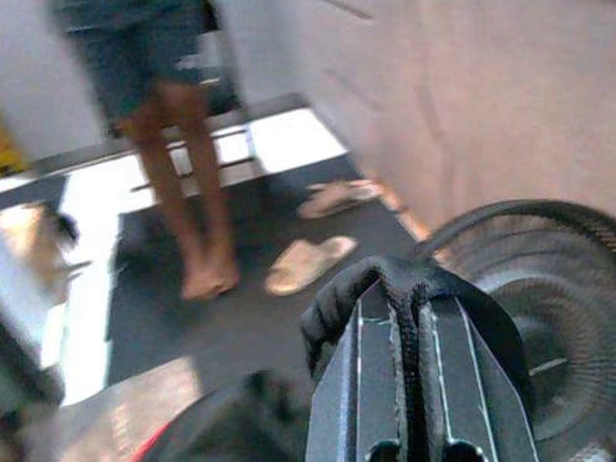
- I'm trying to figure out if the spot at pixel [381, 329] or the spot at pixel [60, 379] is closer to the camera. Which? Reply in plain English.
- The spot at pixel [381, 329] is nearer.
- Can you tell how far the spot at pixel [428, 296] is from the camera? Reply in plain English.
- The spot at pixel [428, 296] sits about 90 mm away.
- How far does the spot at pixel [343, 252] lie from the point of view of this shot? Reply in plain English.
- Close to 1284 mm.
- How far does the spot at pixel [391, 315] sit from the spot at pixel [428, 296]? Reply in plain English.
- Straight line: 9 mm.
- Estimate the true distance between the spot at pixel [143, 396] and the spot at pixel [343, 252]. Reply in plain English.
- 565 mm
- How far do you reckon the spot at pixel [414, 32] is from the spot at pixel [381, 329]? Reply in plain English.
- roughly 1065 mm
